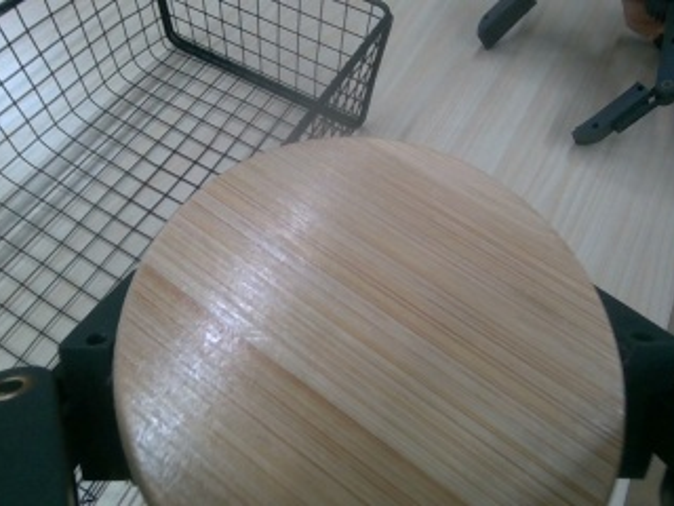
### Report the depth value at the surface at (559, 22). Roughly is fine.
Approx. 35 centimetres.

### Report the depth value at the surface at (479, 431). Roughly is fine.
Approx. 6 centimetres.

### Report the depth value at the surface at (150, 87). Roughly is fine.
Approx. 28 centimetres.

